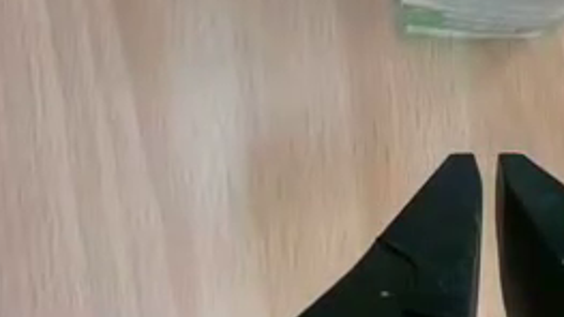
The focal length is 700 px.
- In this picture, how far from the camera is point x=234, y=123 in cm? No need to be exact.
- ~21 centimetres
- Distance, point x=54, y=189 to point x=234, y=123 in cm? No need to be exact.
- ~5 centimetres
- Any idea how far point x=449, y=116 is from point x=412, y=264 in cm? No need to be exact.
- ~14 centimetres
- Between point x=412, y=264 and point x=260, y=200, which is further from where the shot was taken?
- point x=260, y=200
